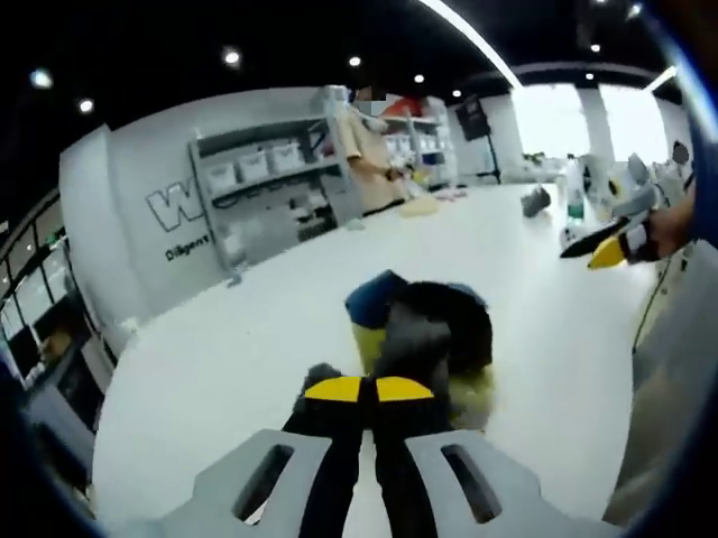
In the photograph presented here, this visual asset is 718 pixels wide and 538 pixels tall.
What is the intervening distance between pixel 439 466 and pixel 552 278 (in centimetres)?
44.1

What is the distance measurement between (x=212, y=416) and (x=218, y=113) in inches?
120.72

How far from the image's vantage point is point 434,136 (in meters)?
4.169

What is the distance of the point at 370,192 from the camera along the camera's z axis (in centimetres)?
150.6

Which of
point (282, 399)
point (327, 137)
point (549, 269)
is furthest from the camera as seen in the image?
point (327, 137)

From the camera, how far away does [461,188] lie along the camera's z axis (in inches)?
71.47

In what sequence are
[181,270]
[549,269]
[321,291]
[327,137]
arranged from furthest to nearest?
1. [327,137]
2. [181,270]
3. [321,291]
4. [549,269]

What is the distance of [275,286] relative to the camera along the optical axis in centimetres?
68.3

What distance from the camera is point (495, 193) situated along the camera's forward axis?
1.292 m

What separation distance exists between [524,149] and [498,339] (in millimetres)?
5862

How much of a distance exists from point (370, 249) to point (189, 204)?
2.318 m

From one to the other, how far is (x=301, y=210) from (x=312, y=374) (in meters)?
2.462

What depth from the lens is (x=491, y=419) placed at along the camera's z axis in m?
0.171

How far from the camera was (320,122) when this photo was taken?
2.463 meters

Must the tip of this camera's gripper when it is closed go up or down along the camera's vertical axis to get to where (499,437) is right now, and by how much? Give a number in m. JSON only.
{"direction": "down", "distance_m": 0.102}

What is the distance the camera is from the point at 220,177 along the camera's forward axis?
1.731 meters

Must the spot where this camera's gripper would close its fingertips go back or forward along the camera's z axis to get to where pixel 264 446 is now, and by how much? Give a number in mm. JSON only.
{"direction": "back", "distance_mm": 72}

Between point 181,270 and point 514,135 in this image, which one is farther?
point 514,135

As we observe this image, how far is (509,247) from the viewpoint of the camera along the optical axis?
517 millimetres

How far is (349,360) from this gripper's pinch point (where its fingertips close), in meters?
0.207

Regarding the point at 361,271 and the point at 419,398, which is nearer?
the point at 419,398

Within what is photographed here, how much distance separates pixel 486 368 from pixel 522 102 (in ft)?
20.286

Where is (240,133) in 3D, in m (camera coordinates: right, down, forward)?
(-1.223, -1.340, 1.862)

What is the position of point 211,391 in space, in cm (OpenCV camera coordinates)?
(-24.7, 19.8, 29.0)

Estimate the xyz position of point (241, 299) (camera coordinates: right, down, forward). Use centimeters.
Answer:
(-36.6, 9.2, 64.7)

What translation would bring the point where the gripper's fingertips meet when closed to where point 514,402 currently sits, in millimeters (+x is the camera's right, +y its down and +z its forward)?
(154, 85, 53)

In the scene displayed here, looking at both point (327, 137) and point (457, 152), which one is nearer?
point (327, 137)
